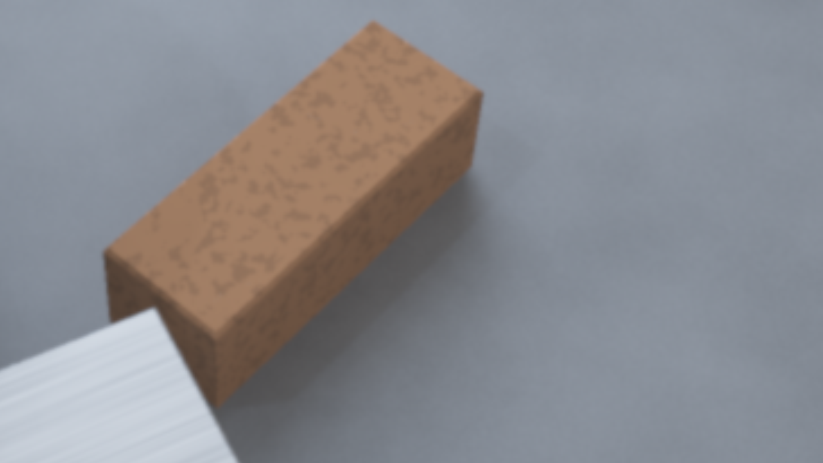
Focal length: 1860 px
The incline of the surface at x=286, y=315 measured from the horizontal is 90°.
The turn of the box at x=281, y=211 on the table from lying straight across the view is 51°.
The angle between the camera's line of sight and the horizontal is 54°.
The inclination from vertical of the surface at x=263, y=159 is 90°.
